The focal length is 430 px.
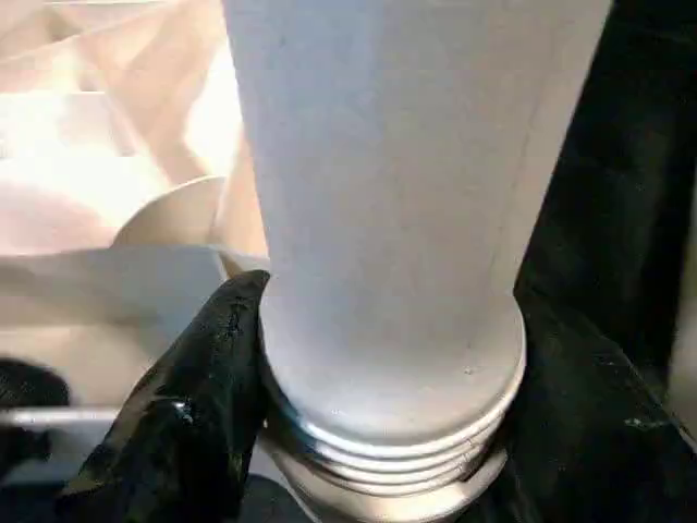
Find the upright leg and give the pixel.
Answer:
(403, 184)

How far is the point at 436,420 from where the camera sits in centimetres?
7.0

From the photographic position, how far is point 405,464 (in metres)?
0.07

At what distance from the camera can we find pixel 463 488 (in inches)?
3.00
